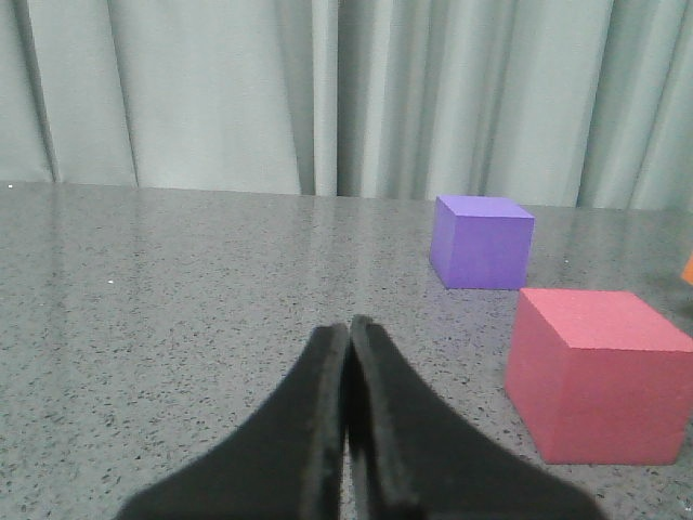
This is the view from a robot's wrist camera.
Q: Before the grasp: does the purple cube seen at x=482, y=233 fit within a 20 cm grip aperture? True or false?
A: true
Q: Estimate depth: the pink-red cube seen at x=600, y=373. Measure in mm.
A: 223
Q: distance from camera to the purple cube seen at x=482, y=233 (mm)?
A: 399
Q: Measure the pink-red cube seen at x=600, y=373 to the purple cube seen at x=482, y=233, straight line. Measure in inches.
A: 7
